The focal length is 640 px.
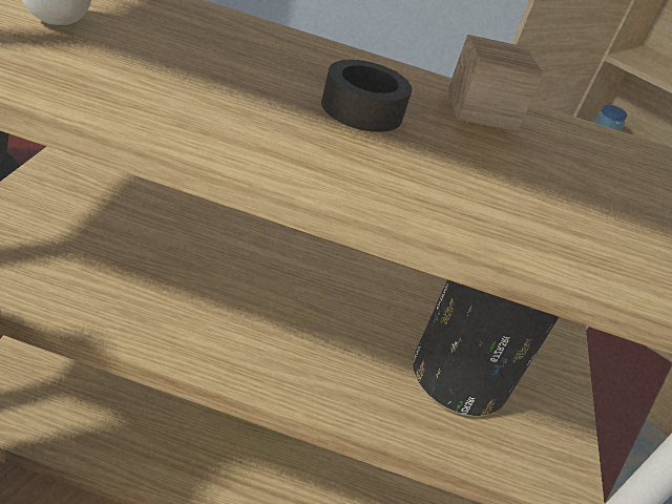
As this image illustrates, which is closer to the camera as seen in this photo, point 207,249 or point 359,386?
point 359,386

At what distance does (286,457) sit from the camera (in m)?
0.519

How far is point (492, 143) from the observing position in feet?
1.193

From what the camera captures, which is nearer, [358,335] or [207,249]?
[358,335]

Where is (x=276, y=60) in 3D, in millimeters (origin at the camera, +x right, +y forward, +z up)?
(-36, 385, 116)

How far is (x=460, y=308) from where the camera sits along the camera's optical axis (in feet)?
1.179

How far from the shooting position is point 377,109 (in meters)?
0.334

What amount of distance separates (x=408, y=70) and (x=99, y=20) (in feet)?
0.632

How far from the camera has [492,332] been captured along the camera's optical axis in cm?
35.1

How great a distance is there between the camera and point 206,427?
524 millimetres

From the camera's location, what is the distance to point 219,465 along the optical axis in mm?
501

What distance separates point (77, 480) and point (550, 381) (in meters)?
0.351

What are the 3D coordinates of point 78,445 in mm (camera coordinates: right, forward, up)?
(-197, 488, -148)

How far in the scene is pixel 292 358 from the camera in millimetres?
405

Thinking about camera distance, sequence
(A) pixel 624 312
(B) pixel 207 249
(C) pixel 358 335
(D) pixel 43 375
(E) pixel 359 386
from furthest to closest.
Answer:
(D) pixel 43 375 → (B) pixel 207 249 → (C) pixel 358 335 → (E) pixel 359 386 → (A) pixel 624 312

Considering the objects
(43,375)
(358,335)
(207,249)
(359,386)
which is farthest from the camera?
(43,375)

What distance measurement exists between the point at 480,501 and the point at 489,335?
0.101 m

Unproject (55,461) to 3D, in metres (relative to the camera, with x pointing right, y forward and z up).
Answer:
(-0.209, 0.474, -0.156)

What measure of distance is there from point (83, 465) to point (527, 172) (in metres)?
0.379

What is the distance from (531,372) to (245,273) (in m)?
0.212

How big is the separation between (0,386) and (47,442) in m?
0.068

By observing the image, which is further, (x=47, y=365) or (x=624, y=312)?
(x=47, y=365)

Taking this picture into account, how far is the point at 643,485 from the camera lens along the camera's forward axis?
0.323 m
